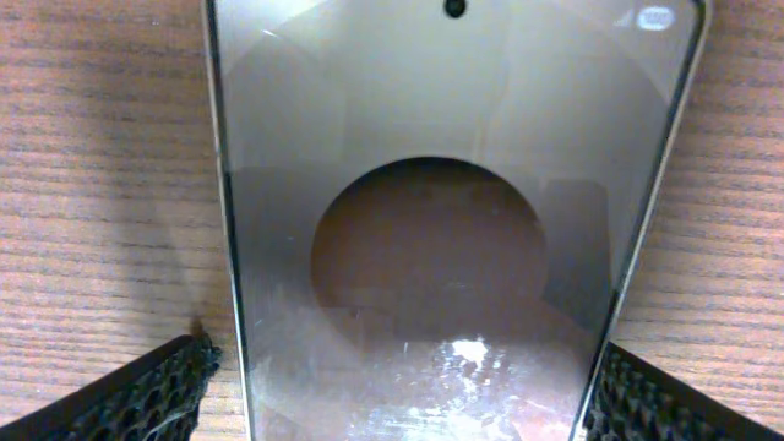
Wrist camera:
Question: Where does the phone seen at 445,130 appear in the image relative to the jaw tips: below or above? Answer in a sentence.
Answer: The phone seen at 445,130 appears above the jaw tips in the image.

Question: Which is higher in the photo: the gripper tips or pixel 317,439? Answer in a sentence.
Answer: In the photo, the gripper tips appear higher than pixel 317,439.

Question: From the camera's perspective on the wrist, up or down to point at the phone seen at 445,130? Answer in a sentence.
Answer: To point straight at the phone seen at 445,130, the robot's hand shifts in its camera picture up.

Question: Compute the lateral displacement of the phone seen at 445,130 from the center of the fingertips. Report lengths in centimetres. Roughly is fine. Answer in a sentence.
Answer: Seen from the wrist camera, the phone seen at 445,130 is offset from the fingertips by 1 centimeter to the right.

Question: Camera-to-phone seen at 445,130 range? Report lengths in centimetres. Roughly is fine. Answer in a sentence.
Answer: The z-distance from the camera to the phone seen at 445,130 is 8 centimeters.

